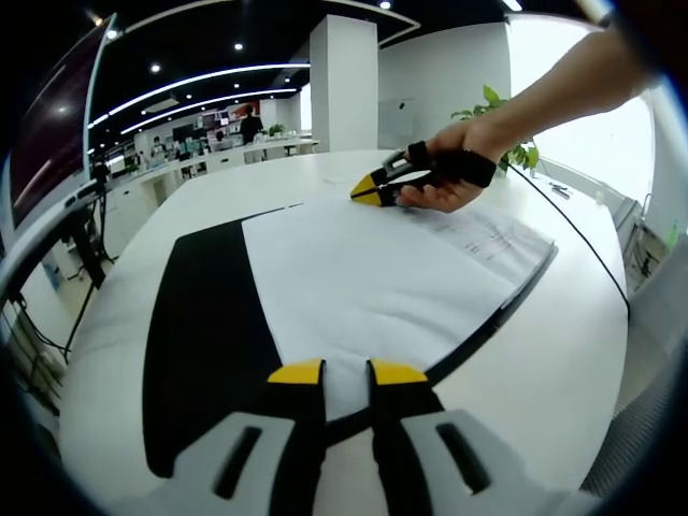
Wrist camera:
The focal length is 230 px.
What depth would a depth sensor at the camera report for point (244, 127)? Round it. Tell me briefly.
=> Roughly 346 centimetres from the viewpoint.
Give an estimate of the distance between point (244, 127) and point (232, 371). Round it. Tell me briefly.
=> Approximately 460 centimetres.
Taking 8 centimetres as the threshold, is point (487, 132) beyond it from the camera?
=> yes
Depth estimate for point (488, 195), please. Round it. Tell me briefly.
=> Approximately 43 centimetres.
distance from camera to point (244, 214)? Round it. Tell me briefly.
=> Close to 34 centimetres.
How far does the camera sit from point (431, 334)? Round it. Tell me briefly.
=> Its depth is about 14 centimetres.
